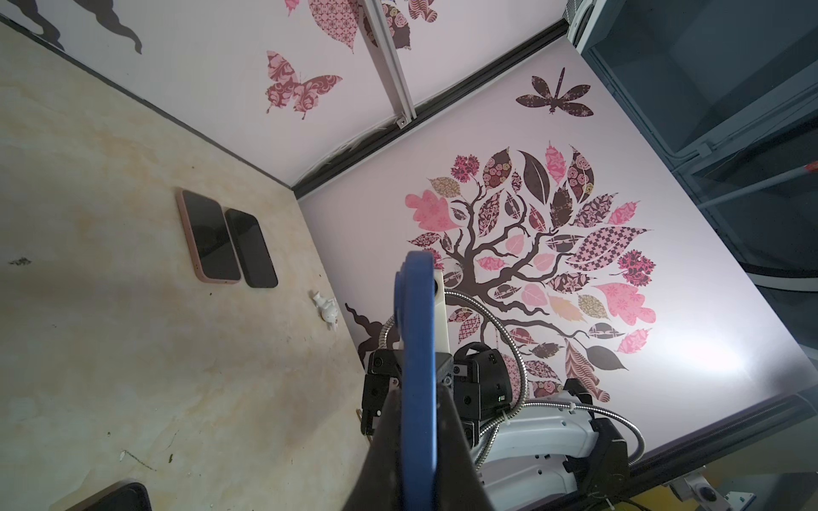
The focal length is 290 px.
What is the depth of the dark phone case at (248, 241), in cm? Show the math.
True size ≈ 15.0 cm
Endpoints: (238, 210), (264, 288)
Size in the image = √((264 - 238)² + (288 - 210)²) = 82 px
Depth = focal length · true size / size in the image = 290 · 15.0 / 82 = 53.0 cm
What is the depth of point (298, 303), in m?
0.60
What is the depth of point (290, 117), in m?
0.70
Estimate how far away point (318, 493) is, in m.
0.42
